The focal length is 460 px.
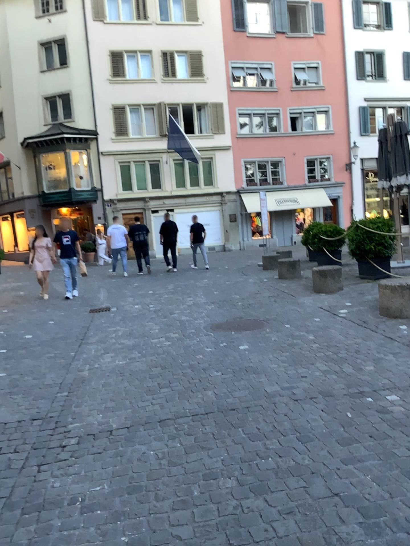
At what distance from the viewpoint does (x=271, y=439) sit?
2.64 metres

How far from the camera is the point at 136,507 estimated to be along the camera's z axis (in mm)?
2131

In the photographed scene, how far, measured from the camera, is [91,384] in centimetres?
398

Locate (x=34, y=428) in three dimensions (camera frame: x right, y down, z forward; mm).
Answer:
(-1175, 1119, 3160)

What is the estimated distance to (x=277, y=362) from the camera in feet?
13.3

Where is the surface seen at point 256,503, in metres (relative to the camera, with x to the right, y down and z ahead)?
(0.24, 1.07, 2.06)

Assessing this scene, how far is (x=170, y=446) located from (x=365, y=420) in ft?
3.91

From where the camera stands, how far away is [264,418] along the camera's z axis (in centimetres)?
294

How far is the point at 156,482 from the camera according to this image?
2326 mm

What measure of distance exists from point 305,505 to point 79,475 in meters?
1.22

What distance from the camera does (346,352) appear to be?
164 inches

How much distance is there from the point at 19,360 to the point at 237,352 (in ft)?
7.69

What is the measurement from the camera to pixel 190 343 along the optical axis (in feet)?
16.3

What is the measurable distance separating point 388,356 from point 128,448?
7.95 feet

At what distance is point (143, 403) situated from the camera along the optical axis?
3414 mm

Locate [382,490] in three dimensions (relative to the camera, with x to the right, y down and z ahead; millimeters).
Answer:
(812, 1020, 2082)
